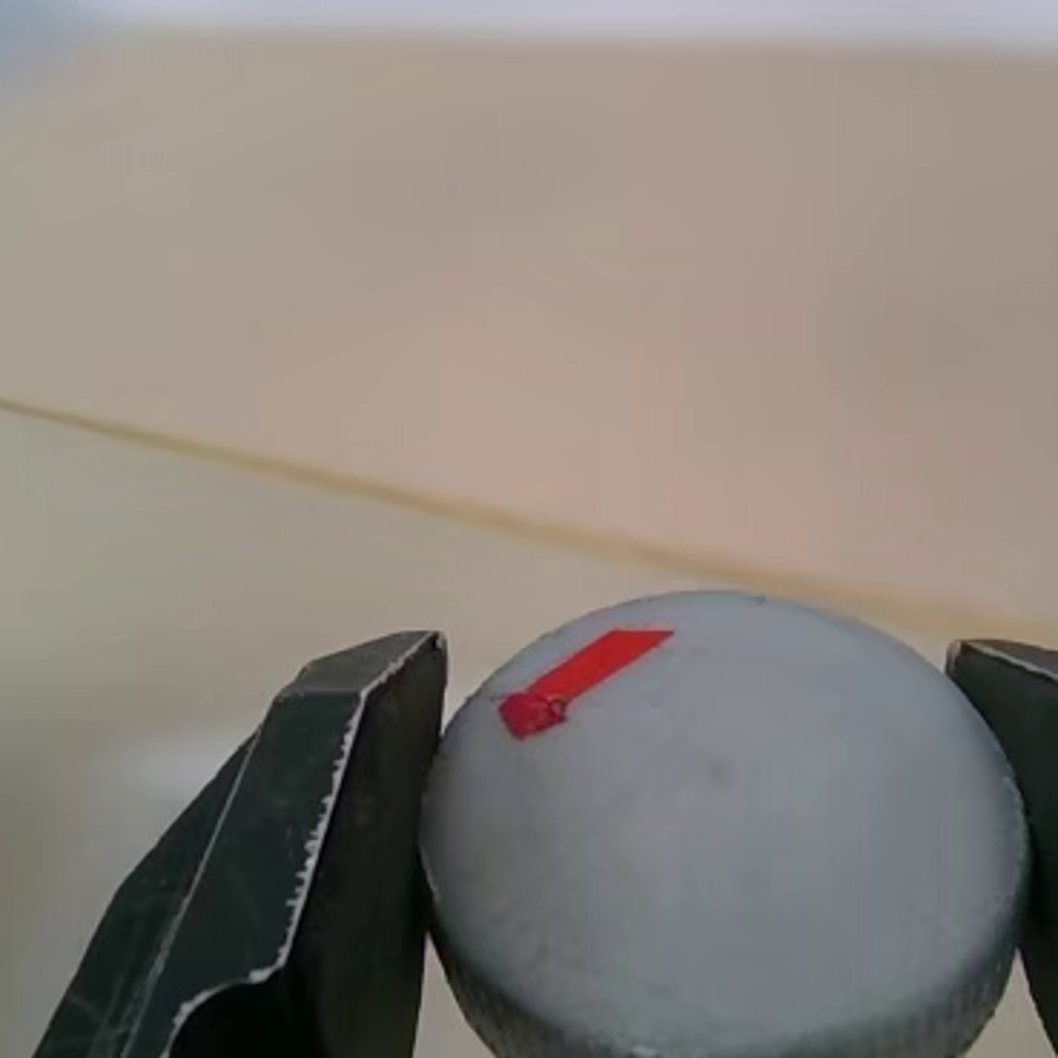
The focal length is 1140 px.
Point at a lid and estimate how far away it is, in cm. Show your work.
Position in the image: (718, 855)
Edges: (425, 868), (1027, 868)
Size in pixels = 1027 − 425 = 602 px
Real size ≈ 4.3 cm
Depth = focal length × real size ÷ size in pixels = 1140 × 4.3 ÷ 602 = 8.1 cm
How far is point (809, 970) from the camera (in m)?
0.072
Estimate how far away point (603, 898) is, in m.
0.077
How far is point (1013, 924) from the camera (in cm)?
7.8
